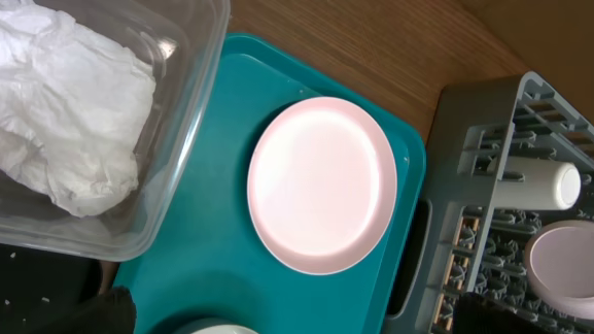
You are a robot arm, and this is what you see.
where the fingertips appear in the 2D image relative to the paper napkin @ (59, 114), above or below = below
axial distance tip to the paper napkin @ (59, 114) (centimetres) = 15.8
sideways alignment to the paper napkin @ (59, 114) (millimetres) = left by 165
